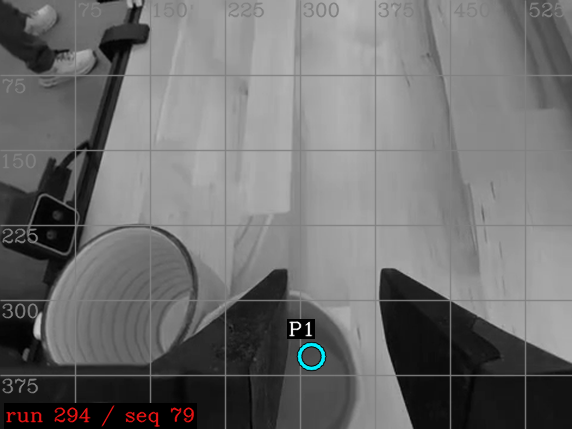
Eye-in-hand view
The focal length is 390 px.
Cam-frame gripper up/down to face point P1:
down
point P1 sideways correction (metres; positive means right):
-0.005
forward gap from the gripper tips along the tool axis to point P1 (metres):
0.122
